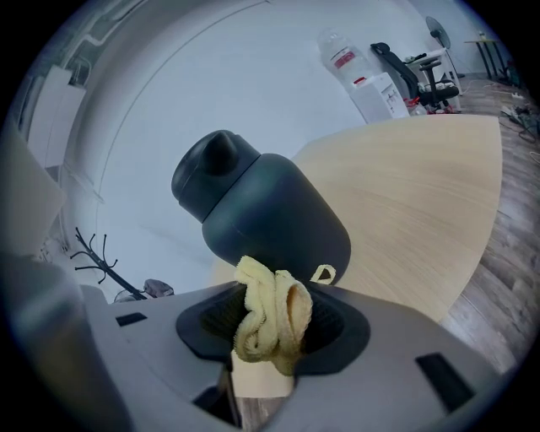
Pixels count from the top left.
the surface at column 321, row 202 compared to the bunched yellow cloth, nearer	The bunched yellow cloth
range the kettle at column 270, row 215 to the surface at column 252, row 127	98.0 centimeters
